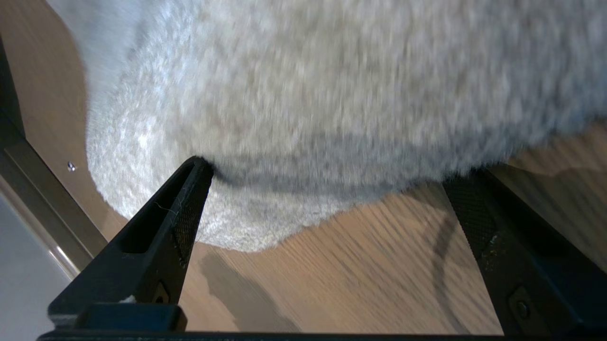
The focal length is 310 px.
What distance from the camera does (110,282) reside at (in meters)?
0.06
